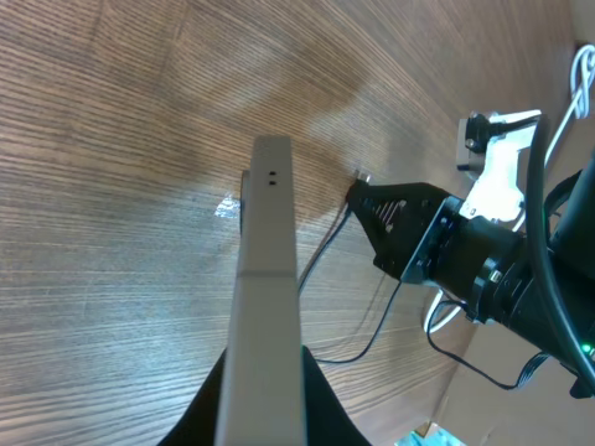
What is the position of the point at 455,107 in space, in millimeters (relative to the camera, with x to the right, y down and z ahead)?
(171, -126, 448)

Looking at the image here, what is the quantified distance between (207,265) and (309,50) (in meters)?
0.158

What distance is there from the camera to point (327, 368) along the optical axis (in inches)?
18.16

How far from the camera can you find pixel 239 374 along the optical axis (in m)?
0.067

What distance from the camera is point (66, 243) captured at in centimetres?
19.4

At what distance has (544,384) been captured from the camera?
849mm

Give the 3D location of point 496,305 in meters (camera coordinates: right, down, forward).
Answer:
(0.118, 0.049, 0.247)

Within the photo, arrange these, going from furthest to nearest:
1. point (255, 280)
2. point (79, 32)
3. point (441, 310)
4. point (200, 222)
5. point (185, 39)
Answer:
point (441, 310)
point (200, 222)
point (185, 39)
point (79, 32)
point (255, 280)

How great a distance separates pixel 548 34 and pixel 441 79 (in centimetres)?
28.2

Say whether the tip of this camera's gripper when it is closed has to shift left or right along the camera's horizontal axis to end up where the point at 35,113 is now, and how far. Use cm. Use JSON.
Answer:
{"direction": "left", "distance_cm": 10.6}

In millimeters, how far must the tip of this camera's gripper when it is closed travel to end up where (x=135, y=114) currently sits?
154

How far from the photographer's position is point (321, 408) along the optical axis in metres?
0.064

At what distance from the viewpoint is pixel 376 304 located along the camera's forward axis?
0.488 metres

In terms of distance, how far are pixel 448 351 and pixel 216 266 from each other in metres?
0.699

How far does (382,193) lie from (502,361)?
772mm

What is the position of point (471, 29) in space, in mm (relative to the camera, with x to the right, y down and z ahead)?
(173, -194, 411)

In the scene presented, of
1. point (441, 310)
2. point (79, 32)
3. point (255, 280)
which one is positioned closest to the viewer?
point (255, 280)

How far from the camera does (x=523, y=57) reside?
1.762ft

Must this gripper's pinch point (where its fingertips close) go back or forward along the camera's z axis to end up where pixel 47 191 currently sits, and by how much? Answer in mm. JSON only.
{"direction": "forward", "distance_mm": 84}

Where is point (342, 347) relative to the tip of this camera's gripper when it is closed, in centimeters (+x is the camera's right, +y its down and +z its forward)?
(5.9, 11.0, 37.4)

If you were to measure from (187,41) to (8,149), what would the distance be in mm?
100

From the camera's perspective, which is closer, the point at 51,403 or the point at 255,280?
the point at 255,280

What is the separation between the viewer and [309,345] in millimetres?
409

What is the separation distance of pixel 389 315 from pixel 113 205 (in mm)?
412

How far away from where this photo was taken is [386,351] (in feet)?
1.886

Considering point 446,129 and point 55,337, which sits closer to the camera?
point 55,337

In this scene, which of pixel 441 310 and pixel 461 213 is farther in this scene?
pixel 441 310
